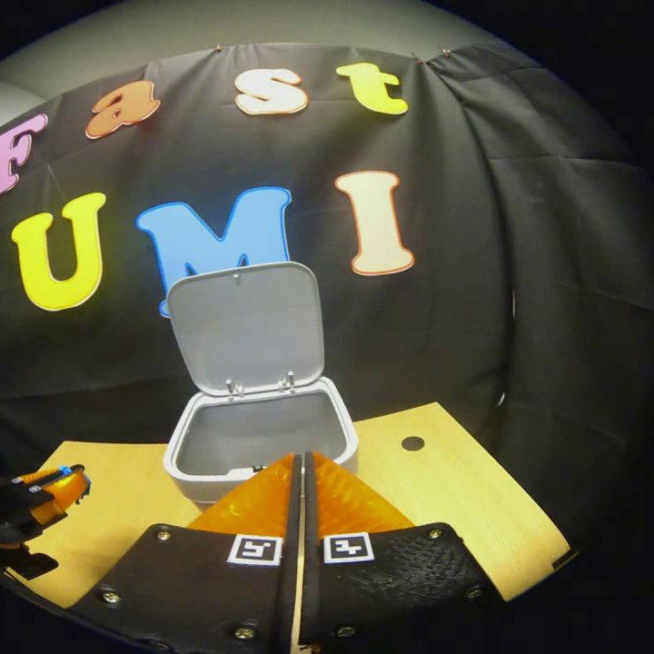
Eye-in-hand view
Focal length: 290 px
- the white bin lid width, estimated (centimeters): 19.8
